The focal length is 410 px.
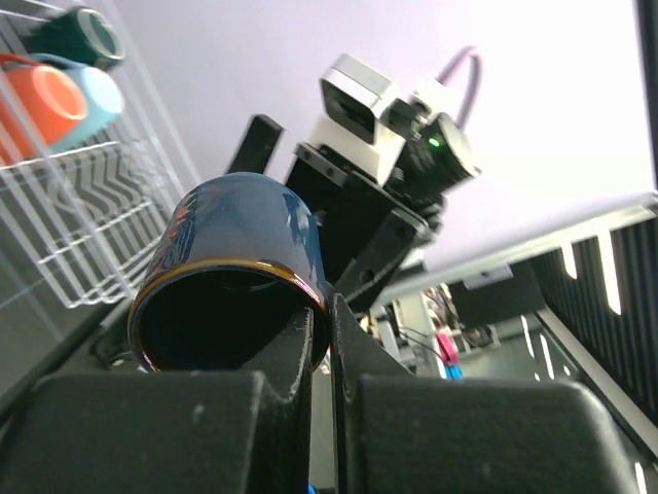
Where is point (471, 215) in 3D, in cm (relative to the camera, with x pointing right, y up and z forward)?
(29.0, 6.9, 82.8)

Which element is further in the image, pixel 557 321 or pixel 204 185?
pixel 557 321

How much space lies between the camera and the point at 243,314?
17.4 cm

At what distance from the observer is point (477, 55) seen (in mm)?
709

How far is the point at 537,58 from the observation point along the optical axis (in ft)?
2.321

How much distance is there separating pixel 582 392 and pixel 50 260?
579mm

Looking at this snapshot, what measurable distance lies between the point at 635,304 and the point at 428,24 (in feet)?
11.764

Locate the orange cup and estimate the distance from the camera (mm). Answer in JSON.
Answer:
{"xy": [36, 93], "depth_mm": 390}

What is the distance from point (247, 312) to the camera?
0.574 ft

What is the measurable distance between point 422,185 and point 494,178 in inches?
21.79

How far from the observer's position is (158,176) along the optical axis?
781 mm

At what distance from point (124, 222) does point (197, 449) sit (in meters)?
0.694

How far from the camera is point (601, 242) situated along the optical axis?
3.531m

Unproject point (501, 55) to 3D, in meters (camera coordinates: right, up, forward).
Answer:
(0.303, 0.343, 0.707)

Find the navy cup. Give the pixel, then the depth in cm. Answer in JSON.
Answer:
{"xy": [236, 268], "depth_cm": 11.6}

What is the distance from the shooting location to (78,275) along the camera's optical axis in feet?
1.708

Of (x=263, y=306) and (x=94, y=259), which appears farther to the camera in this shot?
(x=94, y=259)

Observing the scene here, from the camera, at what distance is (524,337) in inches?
177.02

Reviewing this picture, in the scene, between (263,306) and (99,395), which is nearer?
(99,395)
